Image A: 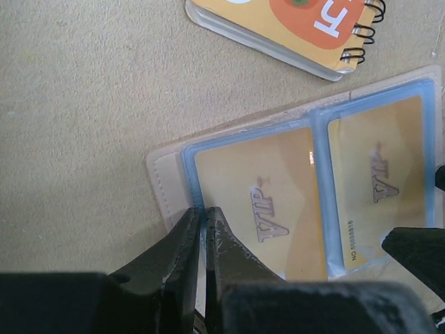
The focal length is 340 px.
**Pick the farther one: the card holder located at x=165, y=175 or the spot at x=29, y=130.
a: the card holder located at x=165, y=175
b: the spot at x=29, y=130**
a

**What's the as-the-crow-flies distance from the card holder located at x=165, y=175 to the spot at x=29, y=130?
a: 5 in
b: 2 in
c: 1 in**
b

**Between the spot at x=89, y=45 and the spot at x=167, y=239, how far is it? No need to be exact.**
3 in

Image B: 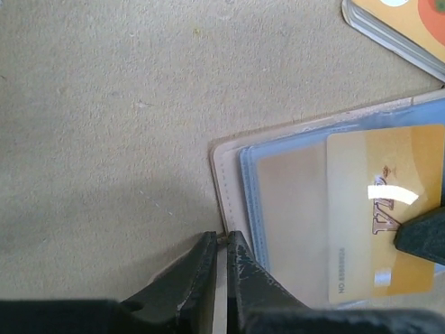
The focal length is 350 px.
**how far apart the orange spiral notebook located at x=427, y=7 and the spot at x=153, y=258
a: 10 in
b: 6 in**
b

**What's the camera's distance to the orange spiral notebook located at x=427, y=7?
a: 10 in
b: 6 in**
b

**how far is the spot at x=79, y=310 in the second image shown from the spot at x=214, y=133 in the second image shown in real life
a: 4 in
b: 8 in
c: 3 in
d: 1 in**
a

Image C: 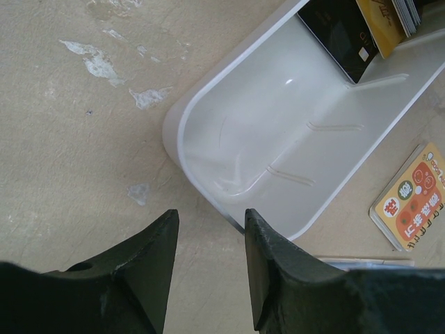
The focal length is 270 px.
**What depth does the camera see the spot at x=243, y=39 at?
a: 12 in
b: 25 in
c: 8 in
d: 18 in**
c

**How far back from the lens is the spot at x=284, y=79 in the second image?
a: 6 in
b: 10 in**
a

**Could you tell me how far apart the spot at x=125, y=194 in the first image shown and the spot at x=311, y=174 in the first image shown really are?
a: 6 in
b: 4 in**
b

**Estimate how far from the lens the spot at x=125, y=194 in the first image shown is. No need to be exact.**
6 in

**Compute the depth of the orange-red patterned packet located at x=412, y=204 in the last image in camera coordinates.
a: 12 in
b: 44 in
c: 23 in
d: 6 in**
a

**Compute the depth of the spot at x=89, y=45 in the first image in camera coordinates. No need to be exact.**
5 in

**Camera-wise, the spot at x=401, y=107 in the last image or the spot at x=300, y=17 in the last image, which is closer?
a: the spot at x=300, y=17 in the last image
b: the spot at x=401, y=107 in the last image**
b

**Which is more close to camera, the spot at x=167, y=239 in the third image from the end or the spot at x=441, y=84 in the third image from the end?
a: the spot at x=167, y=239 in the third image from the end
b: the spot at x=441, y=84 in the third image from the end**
a

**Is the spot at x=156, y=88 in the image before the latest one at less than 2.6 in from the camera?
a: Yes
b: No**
b

